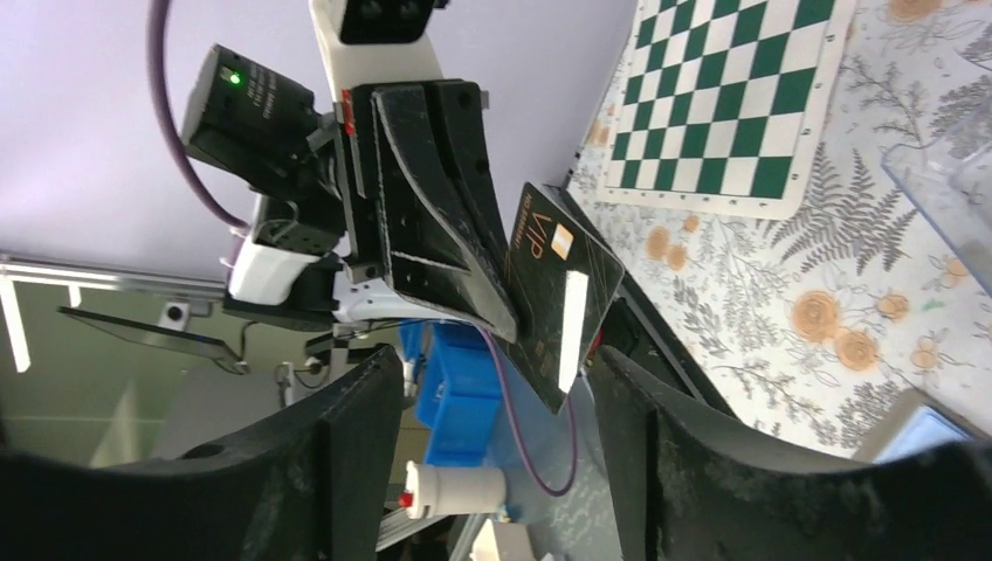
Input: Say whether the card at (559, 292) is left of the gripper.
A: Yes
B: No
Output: B: No
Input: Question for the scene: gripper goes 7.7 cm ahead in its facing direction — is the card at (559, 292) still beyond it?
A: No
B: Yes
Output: A: No
